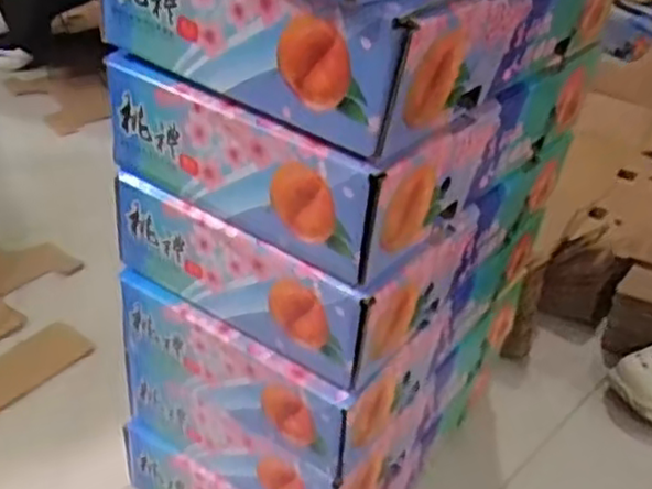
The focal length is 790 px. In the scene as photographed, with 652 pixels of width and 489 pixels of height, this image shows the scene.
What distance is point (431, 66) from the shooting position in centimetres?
47.2

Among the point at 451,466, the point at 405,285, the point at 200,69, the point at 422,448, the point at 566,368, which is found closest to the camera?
the point at 200,69

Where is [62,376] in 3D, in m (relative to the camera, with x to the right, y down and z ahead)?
(-0.325, 0.162, 0.968)

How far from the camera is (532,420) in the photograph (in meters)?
1.01

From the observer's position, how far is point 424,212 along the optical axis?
22.25 inches

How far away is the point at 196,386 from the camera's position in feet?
2.33

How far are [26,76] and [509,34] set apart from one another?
53.96 inches

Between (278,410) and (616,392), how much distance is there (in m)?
0.55

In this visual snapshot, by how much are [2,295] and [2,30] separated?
813 mm

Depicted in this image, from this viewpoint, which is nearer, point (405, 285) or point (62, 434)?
point (405, 285)

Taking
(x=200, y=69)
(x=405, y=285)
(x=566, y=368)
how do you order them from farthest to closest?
(x=566, y=368)
(x=405, y=285)
(x=200, y=69)

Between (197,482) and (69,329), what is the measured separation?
1.161ft

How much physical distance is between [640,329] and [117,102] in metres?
0.78

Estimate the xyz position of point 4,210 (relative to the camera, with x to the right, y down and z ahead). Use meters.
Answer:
(-0.517, -0.054, 1.265)

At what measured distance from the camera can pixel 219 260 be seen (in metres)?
0.61

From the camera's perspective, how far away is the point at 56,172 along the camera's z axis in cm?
135.6

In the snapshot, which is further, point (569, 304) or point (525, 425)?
point (569, 304)

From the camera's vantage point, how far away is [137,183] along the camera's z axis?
24.79 inches

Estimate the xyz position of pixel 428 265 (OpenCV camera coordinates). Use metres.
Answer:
(0.081, 0.017, 0.620)

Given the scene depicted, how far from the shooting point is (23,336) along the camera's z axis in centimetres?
102.5

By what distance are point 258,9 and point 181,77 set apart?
3.65 inches

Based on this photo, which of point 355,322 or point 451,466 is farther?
point 451,466

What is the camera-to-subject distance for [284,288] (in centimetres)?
58.1
